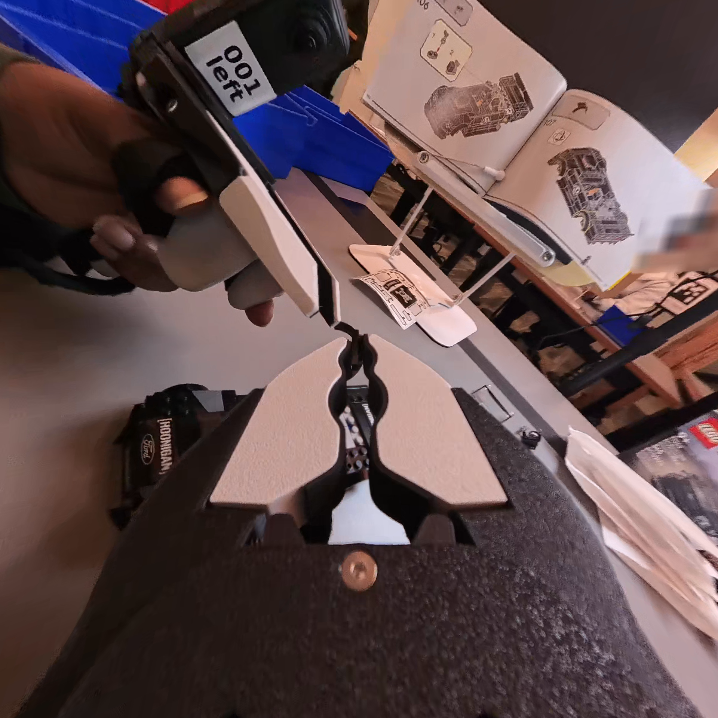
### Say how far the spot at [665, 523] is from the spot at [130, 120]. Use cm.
52.6

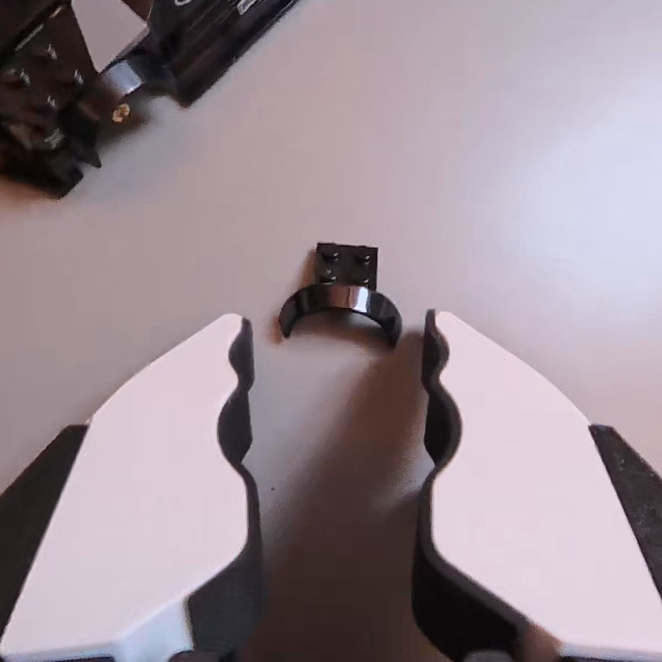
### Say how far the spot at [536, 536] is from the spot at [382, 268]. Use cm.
9.1

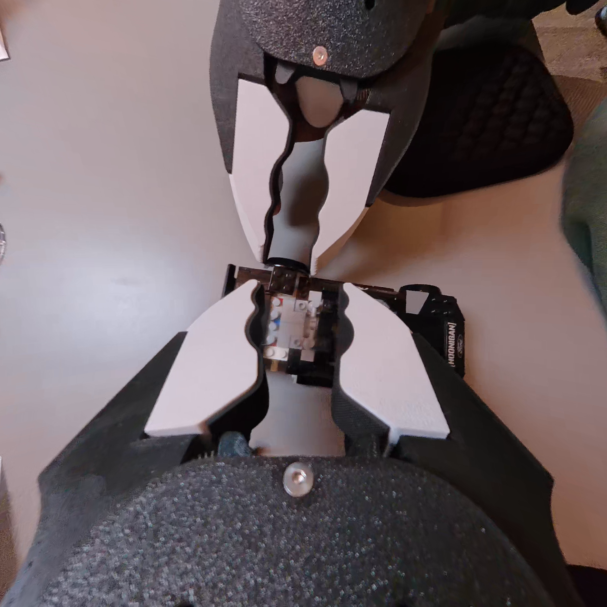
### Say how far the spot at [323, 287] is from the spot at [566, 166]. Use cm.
25.8

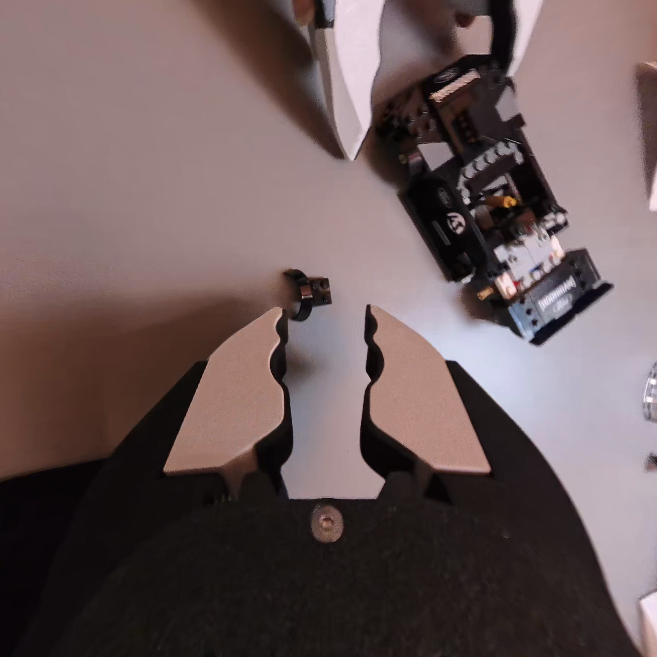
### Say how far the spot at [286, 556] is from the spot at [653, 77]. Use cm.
35.9

